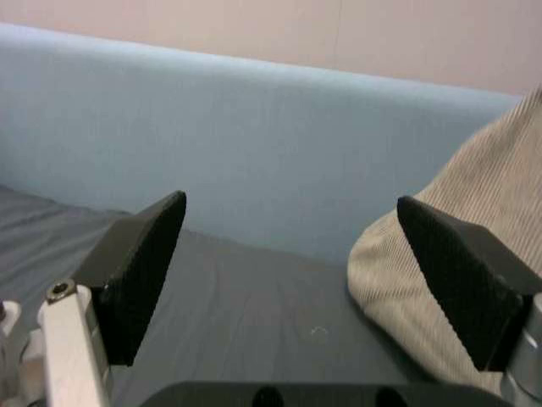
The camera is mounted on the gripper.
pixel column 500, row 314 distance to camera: 7.6cm
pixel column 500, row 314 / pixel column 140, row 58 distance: 54.3cm
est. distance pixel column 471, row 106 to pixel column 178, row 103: 48.0cm
